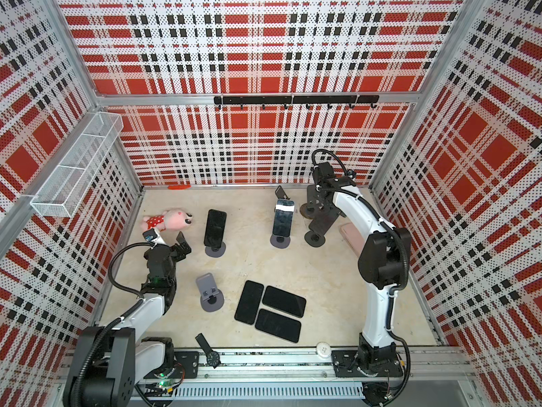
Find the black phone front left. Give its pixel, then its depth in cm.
(251, 294), 88.3 cm
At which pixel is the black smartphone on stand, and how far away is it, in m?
(287, 328), 0.819 m
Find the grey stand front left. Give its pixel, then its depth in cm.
(212, 300), 87.4 cm
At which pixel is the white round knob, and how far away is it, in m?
(324, 350), 0.766 m
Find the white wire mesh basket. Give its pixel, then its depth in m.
(60, 195), 0.693 m
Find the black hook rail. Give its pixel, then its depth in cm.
(307, 100), 88.7 cm
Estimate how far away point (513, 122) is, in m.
0.616
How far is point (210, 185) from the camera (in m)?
1.280
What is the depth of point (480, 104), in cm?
70.4
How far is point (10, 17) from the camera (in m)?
0.604
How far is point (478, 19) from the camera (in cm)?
71.1
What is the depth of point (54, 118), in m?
0.740
